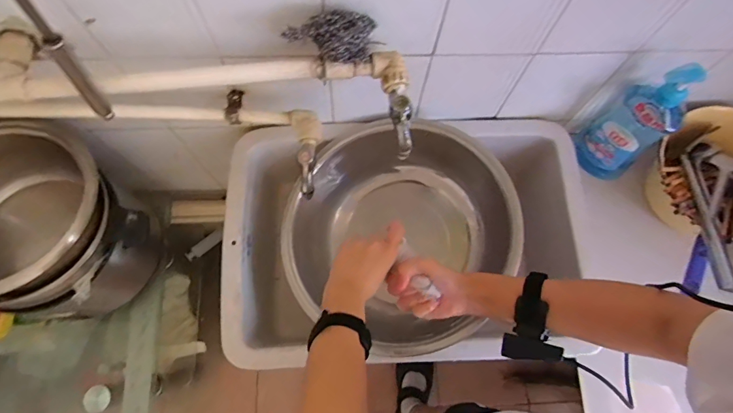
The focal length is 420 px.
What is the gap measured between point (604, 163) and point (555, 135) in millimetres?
105

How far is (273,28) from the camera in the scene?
535mm

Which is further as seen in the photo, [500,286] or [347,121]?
[347,121]

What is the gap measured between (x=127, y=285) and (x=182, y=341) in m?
0.398

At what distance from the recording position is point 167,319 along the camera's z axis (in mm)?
1160

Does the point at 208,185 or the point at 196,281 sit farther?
the point at 196,281

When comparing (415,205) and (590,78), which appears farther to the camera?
(415,205)

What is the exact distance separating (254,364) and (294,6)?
1.694 feet

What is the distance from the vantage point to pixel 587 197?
76.3cm

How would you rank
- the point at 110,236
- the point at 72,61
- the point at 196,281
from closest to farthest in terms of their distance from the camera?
the point at 72,61, the point at 110,236, the point at 196,281

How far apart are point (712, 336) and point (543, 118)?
51.2 cm

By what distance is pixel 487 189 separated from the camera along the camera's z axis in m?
0.685

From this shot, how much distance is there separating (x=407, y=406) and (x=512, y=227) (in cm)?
76.5

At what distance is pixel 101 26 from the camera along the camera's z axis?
0.519 m

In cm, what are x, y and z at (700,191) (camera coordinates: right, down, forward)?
(53.6, -2.5, 67.1)

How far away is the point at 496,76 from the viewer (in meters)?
0.640

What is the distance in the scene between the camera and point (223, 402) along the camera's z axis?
1.303 metres

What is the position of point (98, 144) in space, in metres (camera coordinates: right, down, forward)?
(-0.516, -0.119, 0.803)

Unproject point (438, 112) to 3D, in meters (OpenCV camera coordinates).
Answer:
(0.135, -0.176, 0.783)

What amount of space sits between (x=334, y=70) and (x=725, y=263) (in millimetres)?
598

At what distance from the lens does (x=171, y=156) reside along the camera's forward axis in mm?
862

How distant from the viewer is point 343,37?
474mm

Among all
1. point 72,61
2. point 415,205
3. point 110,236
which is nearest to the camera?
point 72,61
